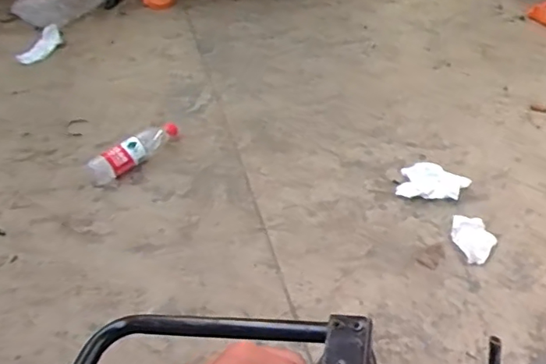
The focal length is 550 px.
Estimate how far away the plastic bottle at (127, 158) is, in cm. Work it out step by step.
Edge pixels: (90, 177), (177, 126)
Physical size: about 21.0 cm
Size in the image = sqrt((177 - 90)^2 + (177 - 126)^2) = 101 px
Depth = focal length * physical size / size in the image = 550 * 21.0 / 101 = 114.4 cm
